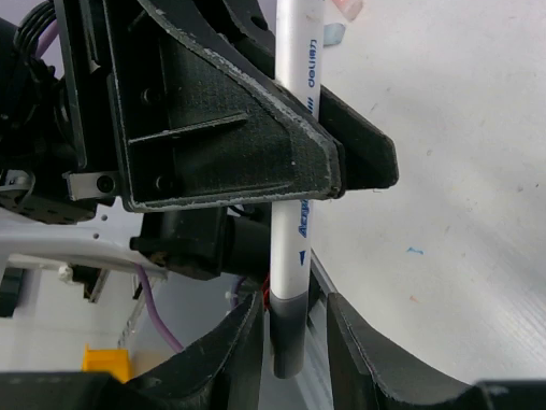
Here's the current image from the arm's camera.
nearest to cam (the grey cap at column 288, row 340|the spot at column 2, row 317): the grey cap at column 288, row 340
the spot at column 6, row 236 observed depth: 402 millimeters
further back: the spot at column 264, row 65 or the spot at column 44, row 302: the spot at column 44, row 302
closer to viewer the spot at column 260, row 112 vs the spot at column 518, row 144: the spot at column 260, row 112
